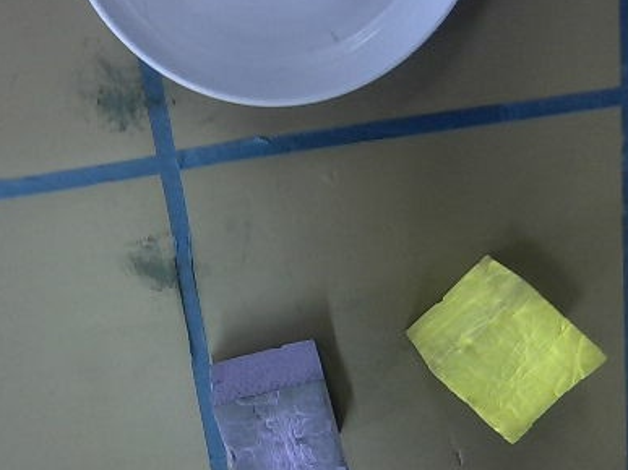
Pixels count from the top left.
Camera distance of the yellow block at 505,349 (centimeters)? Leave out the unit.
36.4
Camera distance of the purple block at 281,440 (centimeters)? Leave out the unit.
36.5
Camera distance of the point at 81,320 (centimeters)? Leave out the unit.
40.4
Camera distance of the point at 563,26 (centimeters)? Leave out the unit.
39.3
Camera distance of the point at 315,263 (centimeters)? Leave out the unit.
40.8
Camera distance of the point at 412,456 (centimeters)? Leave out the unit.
43.6
